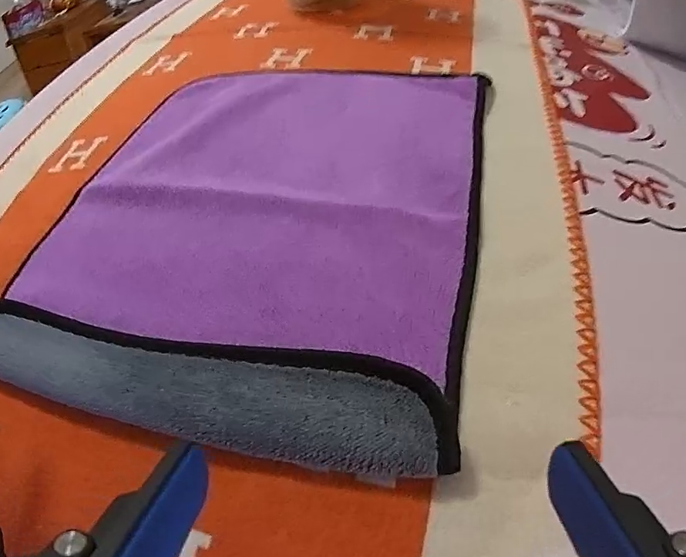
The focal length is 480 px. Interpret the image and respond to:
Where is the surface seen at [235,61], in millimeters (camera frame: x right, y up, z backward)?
(-116, 231, -455)

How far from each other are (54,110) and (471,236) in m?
0.484

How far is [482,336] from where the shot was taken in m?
0.223

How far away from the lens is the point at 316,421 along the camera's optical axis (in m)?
0.184

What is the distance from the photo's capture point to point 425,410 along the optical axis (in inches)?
7.08

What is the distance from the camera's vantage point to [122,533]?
71 mm

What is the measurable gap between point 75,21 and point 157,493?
2.639 metres

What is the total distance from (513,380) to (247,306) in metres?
0.137

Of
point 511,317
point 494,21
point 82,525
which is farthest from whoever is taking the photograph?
point 494,21

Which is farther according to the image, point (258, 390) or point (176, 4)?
point (176, 4)

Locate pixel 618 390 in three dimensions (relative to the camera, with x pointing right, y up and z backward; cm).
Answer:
(13.4, -5.3, -19.8)

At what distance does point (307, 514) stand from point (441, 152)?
24.3 cm

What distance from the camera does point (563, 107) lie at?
36.5 cm

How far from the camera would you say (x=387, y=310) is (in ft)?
0.762

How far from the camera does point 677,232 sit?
264mm

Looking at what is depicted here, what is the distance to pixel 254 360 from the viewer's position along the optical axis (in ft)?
0.688

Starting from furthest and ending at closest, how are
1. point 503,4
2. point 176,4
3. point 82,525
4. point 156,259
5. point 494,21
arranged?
point 176,4
point 503,4
point 494,21
point 156,259
point 82,525

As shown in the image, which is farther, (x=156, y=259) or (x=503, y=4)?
(x=503, y=4)

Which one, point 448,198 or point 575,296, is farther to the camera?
point 448,198

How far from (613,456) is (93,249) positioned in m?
0.320

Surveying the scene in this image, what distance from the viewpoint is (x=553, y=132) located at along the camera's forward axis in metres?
0.336

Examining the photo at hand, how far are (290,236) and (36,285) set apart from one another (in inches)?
6.85

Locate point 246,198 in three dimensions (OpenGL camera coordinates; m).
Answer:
(-0.062, 0.051, -0.294)
